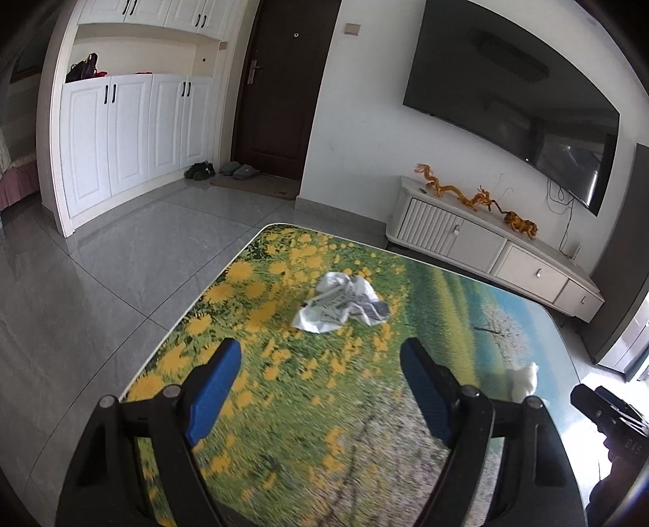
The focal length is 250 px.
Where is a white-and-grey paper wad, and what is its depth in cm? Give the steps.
Position in the image: (345, 297)
Endpoints: (333, 272), (342, 326)
Size in pixels = √((342 - 333)² + (326 - 272)²) = 55 px
Real size ≈ 5.0 cm
Distance from the camera = focal length · real size / size in pixels = 250 · 5.0 / 55 = 22.7 cm
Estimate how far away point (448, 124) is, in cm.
104.7
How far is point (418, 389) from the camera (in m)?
0.083
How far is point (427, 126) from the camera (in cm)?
109.4
